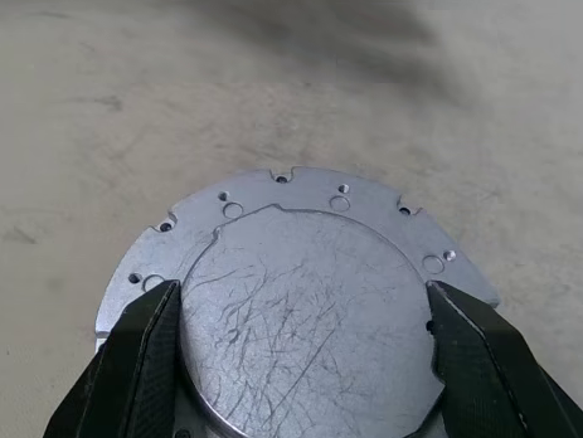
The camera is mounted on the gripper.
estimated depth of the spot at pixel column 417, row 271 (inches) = 4.4
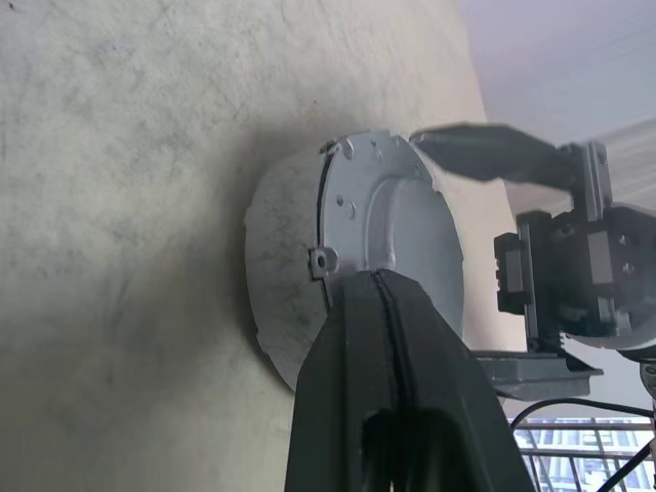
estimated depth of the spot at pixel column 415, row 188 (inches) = 5.6
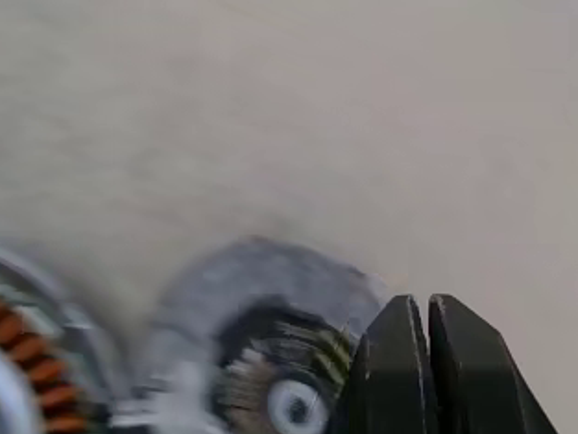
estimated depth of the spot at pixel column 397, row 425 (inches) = 2.8
